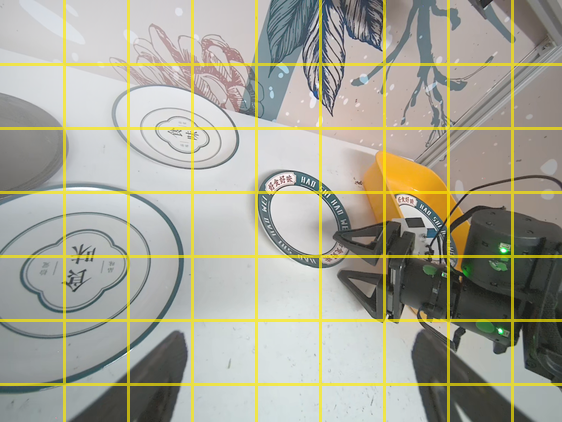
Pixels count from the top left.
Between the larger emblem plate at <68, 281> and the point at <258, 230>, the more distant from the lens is the point at <258, 230>.
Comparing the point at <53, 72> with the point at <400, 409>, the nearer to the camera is the point at <400, 409>.
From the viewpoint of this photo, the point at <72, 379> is 198 mm away.
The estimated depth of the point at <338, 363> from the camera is 303 mm.
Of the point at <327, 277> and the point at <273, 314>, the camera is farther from the point at <327, 277>.
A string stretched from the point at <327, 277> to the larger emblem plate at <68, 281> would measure 302 mm.
